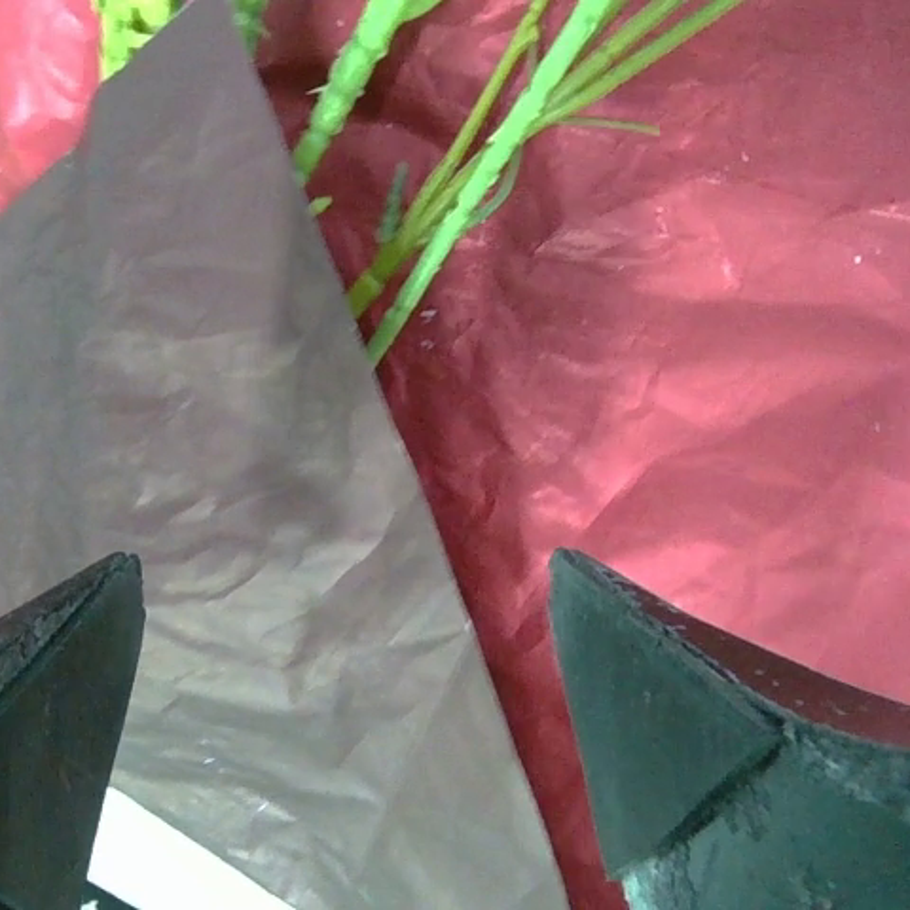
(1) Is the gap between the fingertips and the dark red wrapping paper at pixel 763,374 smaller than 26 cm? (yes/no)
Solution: Yes.
